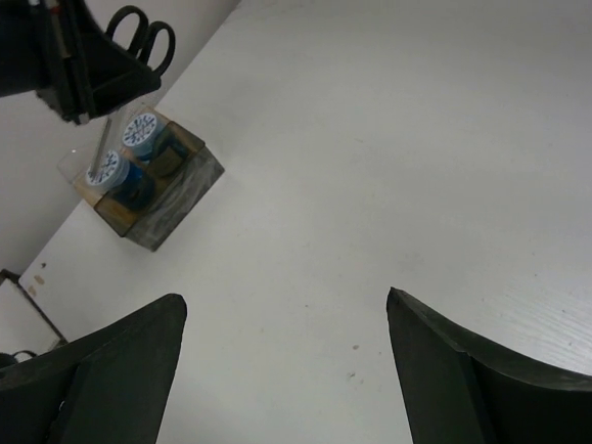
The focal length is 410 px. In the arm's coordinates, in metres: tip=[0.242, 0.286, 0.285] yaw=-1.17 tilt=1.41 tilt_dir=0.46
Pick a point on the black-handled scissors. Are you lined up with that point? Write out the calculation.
Black-handled scissors: at (141, 45)
Going straight down, the gripper lands at: (403, 405)
Offset right in the picture ≈ -0.141 m
Offset up in the picture ≈ 0.260 m
Picture right, in the arm's axes = (cos(yaw), sin(yaw)) = (cos(-1.17), sin(-1.17)) = (0.390, -0.921)
Picture up, in the arm's axes = (-sin(yaw), cos(yaw)) = (0.921, 0.390)
Move = offset right * picture right + offset up * picture up = -0.141 * (0.390, -0.921) + 0.260 * (0.921, 0.390) = (0.184, 0.231) m
Goal = tip + move = (0.242, 0.286) + (0.184, 0.231) = (0.426, 0.517) m
Length of the move = sqrt(0.184^2 + 0.231^2) = 0.295 m
Lined up (within 0.02 m)? 0.295 >= 0.02, so no
